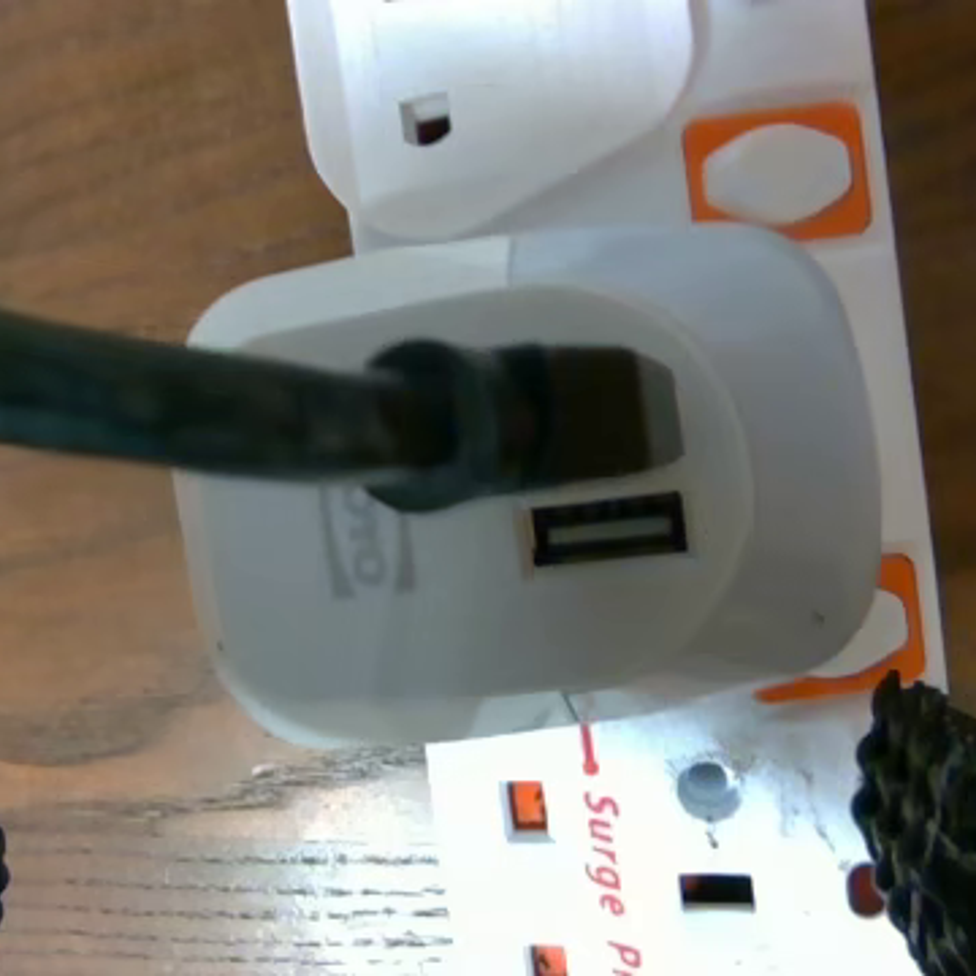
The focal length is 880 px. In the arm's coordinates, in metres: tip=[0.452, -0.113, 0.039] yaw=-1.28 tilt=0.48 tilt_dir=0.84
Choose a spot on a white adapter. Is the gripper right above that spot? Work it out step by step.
White adapter: at (408, 627)
Going straight down, the gripper lands at: (441, 741)
Error right in the image: about 0.004 m
Error up in the image: about 0.022 m
Image right, in the arm's axes = (cos(yaw), sin(yaw)) = (cos(-1.28), sin(-1.28)) = (0.287, -0.958)
Image up, in the arm's axes = (-sin(yaw), cos(yaw)) = (0.958, 0.287)
Move = error right * image right + error up * image up = 0.004 * (0.287, -0.958) + 0.022 * (0.958, 0.287) = (0.022, 0.002) m
New position = tip + move = (0.452, -0.113) + (0.022, 0.002) = (0.474, -0.111) m
Distance to move = sqrt(0.022^2 + 0.002^2) = 0.022 m
Lined up (within 0.02 m)? 0.022 >= 0.02, so no
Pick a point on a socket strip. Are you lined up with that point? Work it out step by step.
Socket strip: at (654, 852)
Going straight down, the gripper lands at: (441, 741)
Error right in the image: about 0.028 m
Error up in the image: about -0.012 m
Image right, in the arm's axes = (cos(yaw), sin(yaw)) = (cos(-1.28), sin(-1.28)) = (0.287, -0.958)
Image up, in the arm's axes = (-sin(yaw), cos(yaw)) = (0.958, 0.287)
Move = error right * image right + error up * image up = 0.028 * (0.287, -0.958) + (-0.012) * (0.958, 0.287) = (-0.003, -0.030) m
New position = tip + move = (0.452, -0.113) + (-0.003, -0.030) = (0.449, -0.143) m
Distance to move = sqrt((-0.003)^2 + (-0.030)^2) = 0.030 m
Lined up (within 0.02 m)? 0.030 >= 0.02, so no
